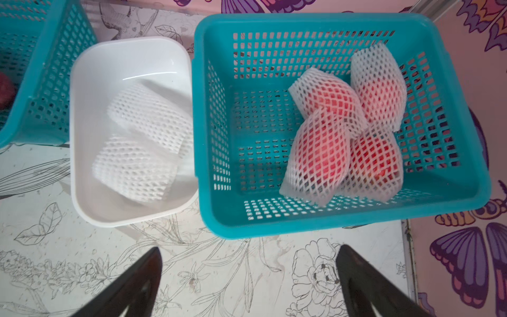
Question: whats the distance gripper tips -> the white tray located at column 123, row 63
(in inches) A rough figure will do. Leave out the unit.
Answer: 14

